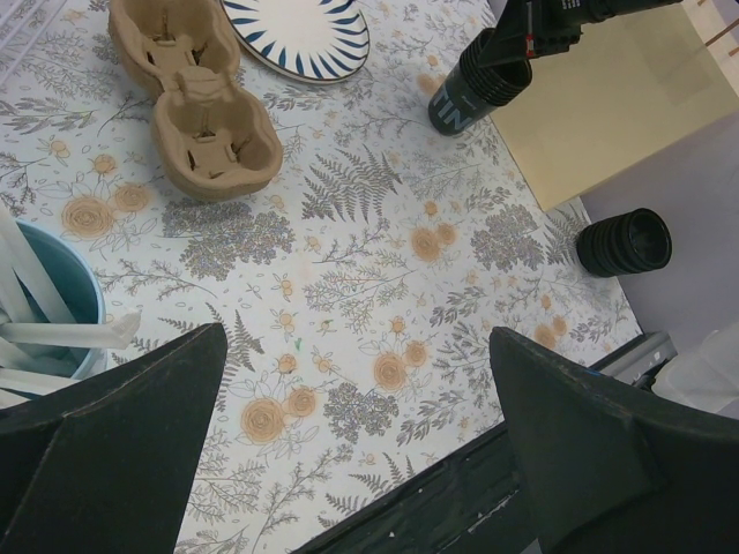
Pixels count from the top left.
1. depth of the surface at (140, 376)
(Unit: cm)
9.6 centimetres from the camera.
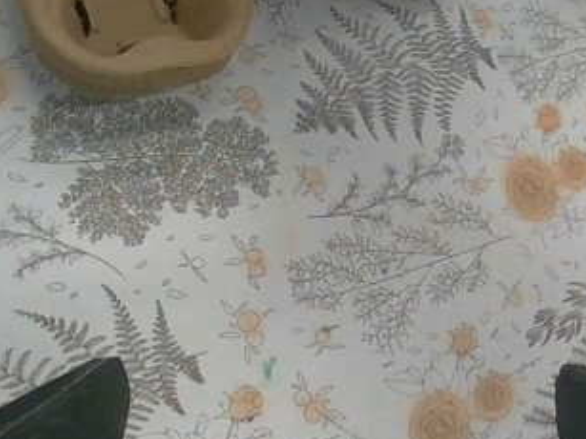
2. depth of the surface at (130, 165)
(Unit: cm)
41.3 centimetres from the camera.
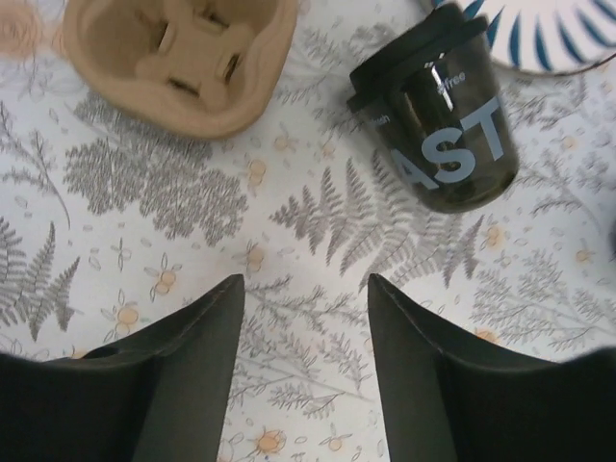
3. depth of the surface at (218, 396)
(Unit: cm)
11.2 centimetres from the camera.
